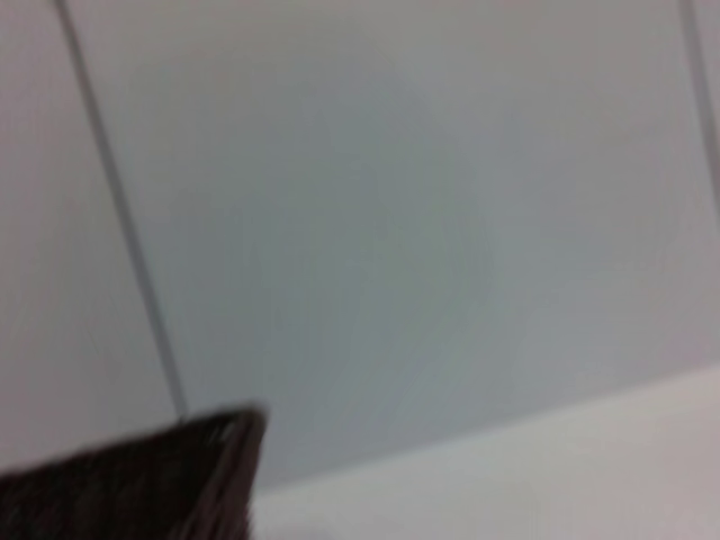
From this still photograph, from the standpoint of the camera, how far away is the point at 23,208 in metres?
0.567

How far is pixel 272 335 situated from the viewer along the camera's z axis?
603mm

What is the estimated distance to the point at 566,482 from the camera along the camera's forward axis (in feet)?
1.754

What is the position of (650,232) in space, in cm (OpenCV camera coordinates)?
(24.1, -3.3, 58.4)

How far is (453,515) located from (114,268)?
34.7 cm

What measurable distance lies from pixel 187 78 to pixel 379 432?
34.8cm

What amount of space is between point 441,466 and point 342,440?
9.3cm

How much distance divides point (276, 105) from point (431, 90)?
127 millimetres

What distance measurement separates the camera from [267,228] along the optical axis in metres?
0.582

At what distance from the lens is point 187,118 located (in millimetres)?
560

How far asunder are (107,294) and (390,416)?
27.1 cm

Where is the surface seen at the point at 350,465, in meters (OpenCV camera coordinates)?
(-0.016, 0.178, 0.628)

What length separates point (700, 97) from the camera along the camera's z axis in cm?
55.8

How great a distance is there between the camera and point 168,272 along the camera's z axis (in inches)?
23.16

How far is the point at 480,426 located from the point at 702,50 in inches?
14.41

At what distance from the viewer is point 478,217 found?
579 mm

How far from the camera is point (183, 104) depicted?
0.558 meters

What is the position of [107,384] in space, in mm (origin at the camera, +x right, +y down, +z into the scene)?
(-230, 99, 606)
